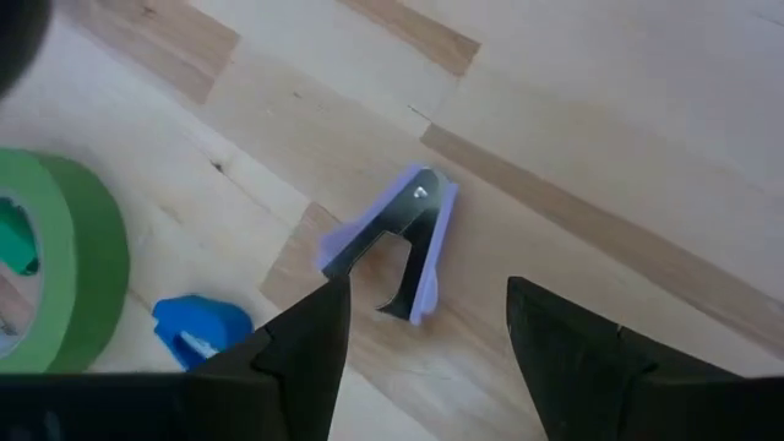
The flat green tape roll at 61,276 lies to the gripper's left.
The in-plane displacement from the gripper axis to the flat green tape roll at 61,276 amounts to 155mm to the left and 24mm down.
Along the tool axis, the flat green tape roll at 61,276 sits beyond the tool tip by 55mm.
